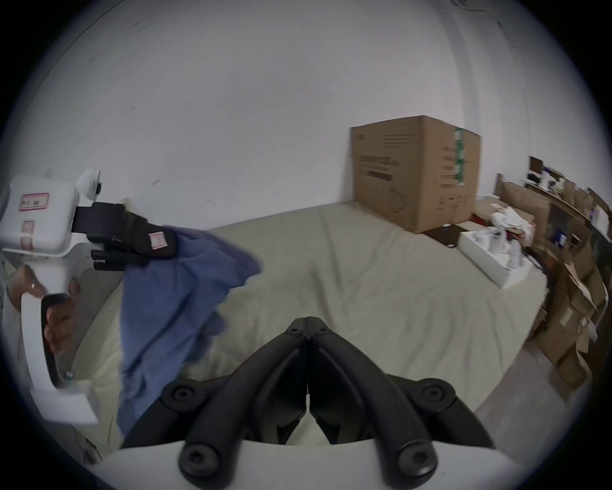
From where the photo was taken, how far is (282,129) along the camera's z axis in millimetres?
896

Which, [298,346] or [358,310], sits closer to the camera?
[298,346]

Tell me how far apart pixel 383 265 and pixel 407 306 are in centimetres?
17.4

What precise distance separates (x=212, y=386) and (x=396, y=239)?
74.4 centimetres

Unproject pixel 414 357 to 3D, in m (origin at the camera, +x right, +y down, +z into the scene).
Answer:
(0.213, 0.219, 0.269)

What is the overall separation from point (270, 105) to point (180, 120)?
531 mm

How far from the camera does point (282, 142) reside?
3.053 ft

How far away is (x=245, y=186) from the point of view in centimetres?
99.5

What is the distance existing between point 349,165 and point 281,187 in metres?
0.467

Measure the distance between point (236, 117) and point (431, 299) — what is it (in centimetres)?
118.3

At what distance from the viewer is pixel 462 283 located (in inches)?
15.82

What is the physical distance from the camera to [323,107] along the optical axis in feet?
2.872

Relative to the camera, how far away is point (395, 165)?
2.359 ft

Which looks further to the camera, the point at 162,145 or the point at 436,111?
the point at 436,111

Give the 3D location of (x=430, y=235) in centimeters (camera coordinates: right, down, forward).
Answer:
(54.2, -4.1, 67.0)

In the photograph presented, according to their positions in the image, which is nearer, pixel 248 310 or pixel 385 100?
pixel 248 310

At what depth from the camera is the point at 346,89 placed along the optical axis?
838 millimetres

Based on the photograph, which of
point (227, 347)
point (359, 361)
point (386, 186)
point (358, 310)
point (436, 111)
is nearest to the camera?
point (359, 361)

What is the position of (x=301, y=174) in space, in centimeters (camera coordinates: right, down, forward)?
(-2.7, -43.1, 104.7)

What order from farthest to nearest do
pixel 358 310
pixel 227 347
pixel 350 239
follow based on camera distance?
pixel 350 239
pixel 358 310
pixel 227 347

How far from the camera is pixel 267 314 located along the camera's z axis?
42.1 centimetres

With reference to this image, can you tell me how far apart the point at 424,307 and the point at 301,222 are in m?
0.690

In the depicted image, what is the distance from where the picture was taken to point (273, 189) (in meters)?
1.047
